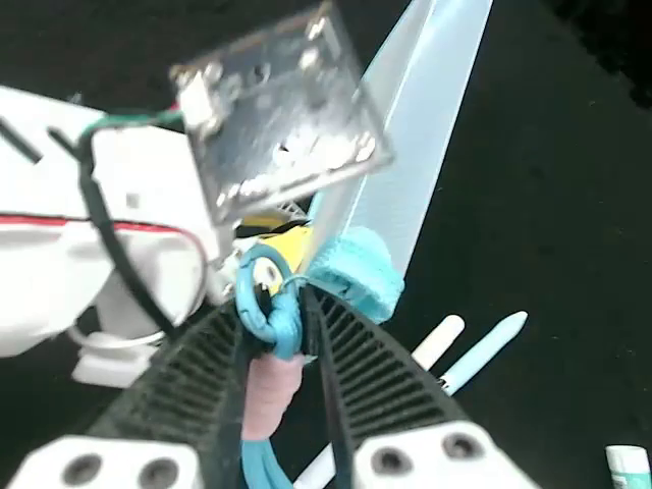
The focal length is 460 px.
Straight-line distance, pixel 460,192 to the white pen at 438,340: 104 millimeters.
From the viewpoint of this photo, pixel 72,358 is 225 millimeters away.
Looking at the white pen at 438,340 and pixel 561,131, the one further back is pixel 561,131.
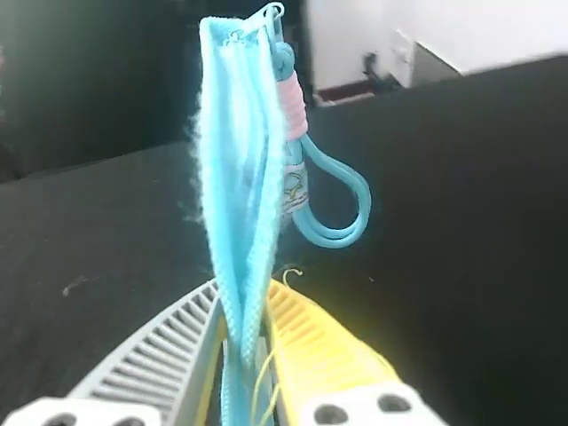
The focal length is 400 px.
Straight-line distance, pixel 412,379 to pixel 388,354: 24 millimeters.
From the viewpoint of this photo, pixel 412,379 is 295 millimeters away.
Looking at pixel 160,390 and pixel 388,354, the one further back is pixel 388,354.
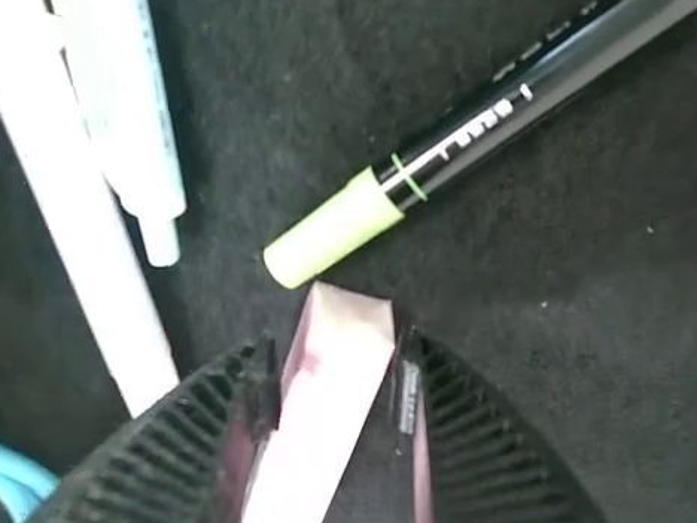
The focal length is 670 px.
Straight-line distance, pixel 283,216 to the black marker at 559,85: 54 millimeters.
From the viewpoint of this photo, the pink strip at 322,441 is 136 millimeters away.
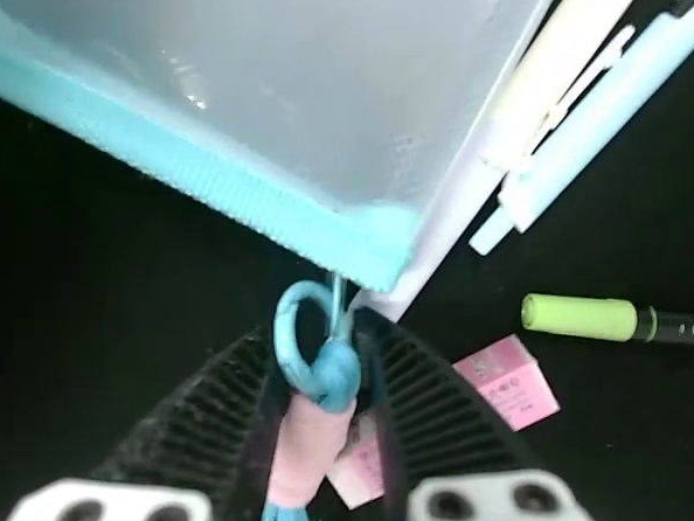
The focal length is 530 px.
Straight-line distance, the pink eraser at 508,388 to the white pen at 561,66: 77 millimeters.
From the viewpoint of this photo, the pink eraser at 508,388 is 130 millimeters away.
